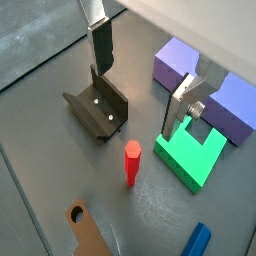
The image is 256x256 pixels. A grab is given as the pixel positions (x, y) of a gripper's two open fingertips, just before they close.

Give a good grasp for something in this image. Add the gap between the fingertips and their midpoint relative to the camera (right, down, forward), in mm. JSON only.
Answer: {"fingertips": [[117, 159], [146, 163]], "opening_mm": 44, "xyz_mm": [11, 39, 237]}

